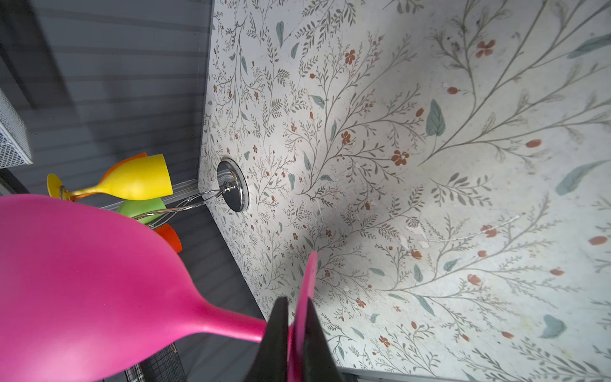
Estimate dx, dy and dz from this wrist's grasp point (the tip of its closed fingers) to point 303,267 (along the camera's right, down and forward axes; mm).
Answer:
(21, 118, 379)

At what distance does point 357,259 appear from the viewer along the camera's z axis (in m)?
0.345

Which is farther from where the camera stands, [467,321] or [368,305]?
[368,305]

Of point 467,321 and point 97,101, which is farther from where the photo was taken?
point 97,101

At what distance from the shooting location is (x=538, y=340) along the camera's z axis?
20.1cm

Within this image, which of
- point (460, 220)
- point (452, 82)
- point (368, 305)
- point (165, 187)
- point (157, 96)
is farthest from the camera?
point (157, 96)

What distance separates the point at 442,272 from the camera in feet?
0.819

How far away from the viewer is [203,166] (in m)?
0.779

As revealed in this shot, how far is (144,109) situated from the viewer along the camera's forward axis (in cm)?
57.1

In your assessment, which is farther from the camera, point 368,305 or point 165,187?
point 165,187

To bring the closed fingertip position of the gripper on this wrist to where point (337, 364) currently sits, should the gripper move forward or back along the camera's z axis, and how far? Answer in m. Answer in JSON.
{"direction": "back", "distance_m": 0.034}

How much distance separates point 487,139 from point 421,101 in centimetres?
6.5

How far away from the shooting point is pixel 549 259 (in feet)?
0.590

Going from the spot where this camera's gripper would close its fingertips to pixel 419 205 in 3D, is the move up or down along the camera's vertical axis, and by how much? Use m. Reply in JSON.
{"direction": "up", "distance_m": 0.029}

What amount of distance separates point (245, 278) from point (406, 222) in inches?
26.97

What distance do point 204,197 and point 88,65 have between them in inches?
20.92

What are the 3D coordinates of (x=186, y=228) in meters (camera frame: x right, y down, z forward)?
(-0.436, 0.157, 0.864)

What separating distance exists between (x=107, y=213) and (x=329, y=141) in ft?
0.890

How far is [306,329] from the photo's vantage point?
0.074 m

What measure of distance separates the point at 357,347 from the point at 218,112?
591 millimetres

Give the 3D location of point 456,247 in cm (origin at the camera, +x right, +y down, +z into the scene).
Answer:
(17.5, 6.2, 23.0)

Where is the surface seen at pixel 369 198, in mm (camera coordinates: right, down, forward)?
(103, 15, 294)

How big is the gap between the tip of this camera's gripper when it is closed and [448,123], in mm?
213

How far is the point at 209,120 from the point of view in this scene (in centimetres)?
61.7

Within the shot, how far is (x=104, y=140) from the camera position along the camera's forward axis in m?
0.573

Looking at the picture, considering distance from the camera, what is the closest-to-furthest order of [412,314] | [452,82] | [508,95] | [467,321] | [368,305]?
[508,95], [452,82], [467,321], [412,314], [368,305]

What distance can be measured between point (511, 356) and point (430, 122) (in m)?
0.241
